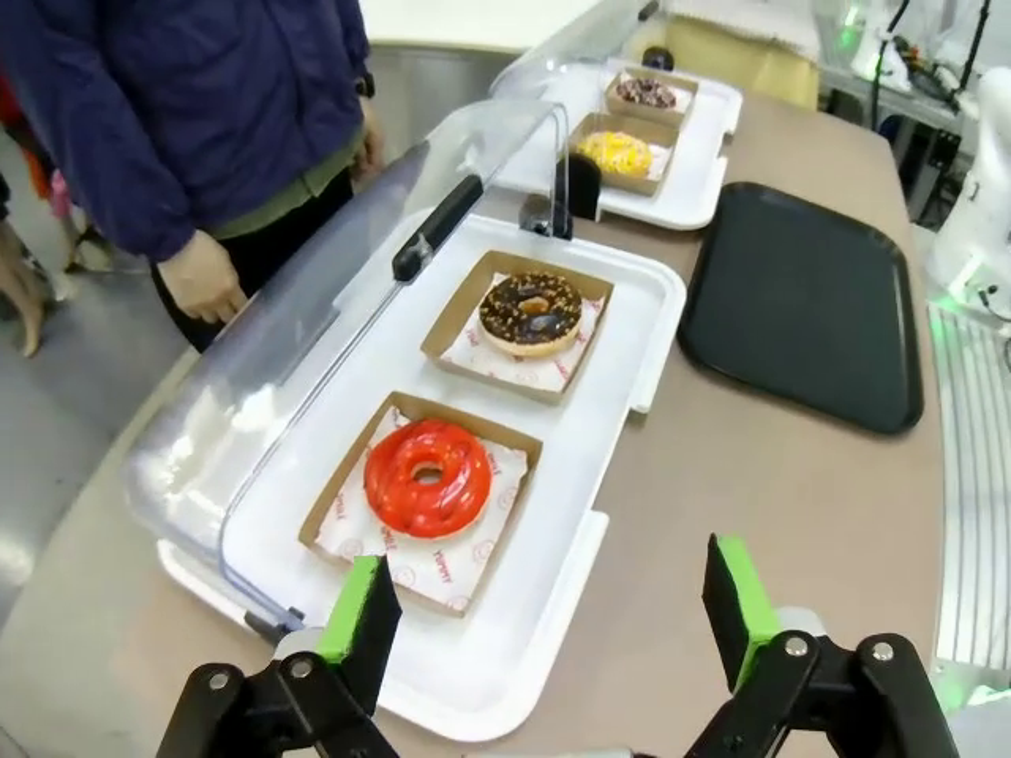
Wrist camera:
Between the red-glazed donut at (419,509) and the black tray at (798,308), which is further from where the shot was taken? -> black tray
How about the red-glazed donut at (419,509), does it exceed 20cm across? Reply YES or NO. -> NO.
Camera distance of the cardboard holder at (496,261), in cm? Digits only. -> 55.4
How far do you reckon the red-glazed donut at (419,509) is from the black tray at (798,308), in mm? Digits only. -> 438
